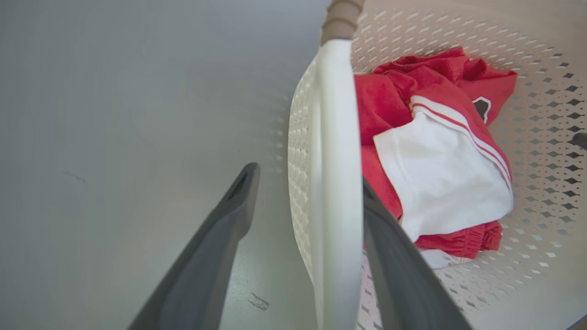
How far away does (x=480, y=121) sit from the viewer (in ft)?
0.615

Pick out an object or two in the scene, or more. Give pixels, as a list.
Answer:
- handle [337, 138]

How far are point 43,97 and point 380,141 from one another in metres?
0.320

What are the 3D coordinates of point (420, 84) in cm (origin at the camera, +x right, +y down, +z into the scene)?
(10.7, -6.1, 18.4)

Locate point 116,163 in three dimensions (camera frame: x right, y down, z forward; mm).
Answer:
(-173, 6, 215)

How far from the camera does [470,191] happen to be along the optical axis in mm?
180

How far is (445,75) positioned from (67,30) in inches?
14.61

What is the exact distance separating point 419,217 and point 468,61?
15.4cm

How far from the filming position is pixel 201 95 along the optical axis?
0.210 meters

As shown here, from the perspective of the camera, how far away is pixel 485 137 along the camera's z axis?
0.182 m

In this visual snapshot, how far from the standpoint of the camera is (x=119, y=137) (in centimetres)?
21.6

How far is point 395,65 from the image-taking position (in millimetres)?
199

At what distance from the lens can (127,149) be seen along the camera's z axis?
8.59 inches

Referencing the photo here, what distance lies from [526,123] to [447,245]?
15.2 centimetres

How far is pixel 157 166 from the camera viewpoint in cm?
21.5
